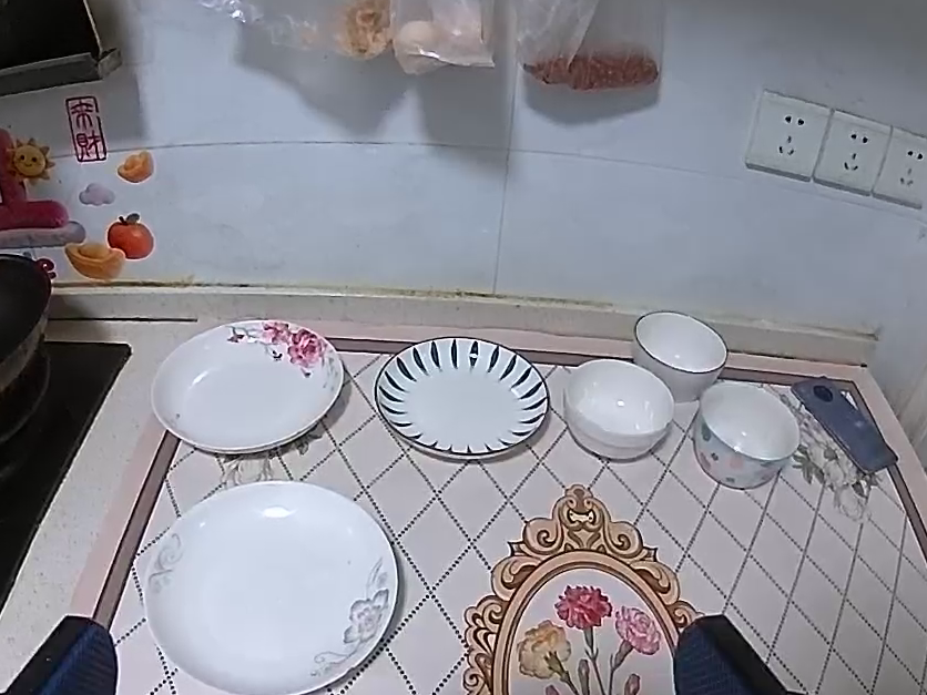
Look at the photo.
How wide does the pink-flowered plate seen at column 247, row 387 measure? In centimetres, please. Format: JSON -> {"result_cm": 20.6}
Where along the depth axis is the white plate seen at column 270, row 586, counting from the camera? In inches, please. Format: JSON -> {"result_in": 21.2}
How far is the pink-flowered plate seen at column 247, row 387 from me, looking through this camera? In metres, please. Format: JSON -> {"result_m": 0.725}
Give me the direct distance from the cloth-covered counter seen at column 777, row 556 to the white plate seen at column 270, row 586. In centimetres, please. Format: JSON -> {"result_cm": 46.4}
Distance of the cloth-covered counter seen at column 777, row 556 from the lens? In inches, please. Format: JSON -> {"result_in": 22.0}
